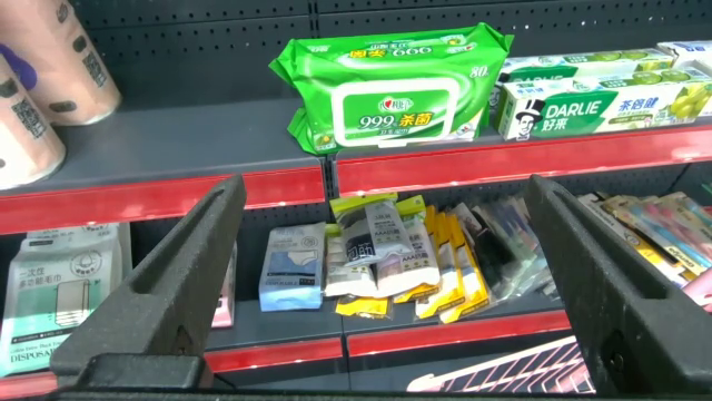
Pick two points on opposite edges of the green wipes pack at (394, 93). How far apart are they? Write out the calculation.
Physical size ≈ 10.7 cm
Endpoints: (390, 35), (399, 144)
Size in pixels = sqrt((399 - 390)^2 + (144 - 35)^2) = 109 px
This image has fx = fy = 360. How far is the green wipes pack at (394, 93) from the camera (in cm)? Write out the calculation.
Distance from the camera = focal length * physical size / size in pixels = 360 * 10.7 / 109 = 35.3 cm
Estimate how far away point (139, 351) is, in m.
0.066
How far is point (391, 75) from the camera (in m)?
0.316
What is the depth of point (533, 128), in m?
0.398
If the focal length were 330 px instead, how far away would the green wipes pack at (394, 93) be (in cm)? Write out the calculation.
Distance from the camera = focal length * physical size / size in pixels = 330 * 10.7 / 109 = 32.4 cm
